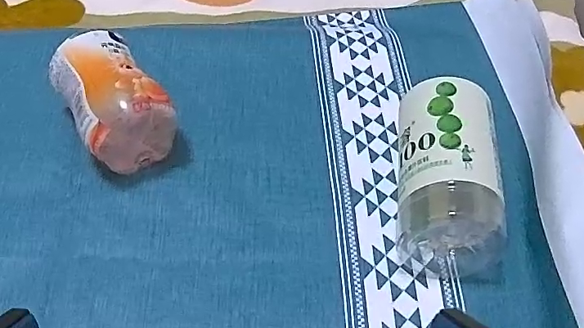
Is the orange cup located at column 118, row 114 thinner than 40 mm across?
Nope
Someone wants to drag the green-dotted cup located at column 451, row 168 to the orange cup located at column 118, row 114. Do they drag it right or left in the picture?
Left
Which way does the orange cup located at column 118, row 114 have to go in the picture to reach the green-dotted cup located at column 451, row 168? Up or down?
Down
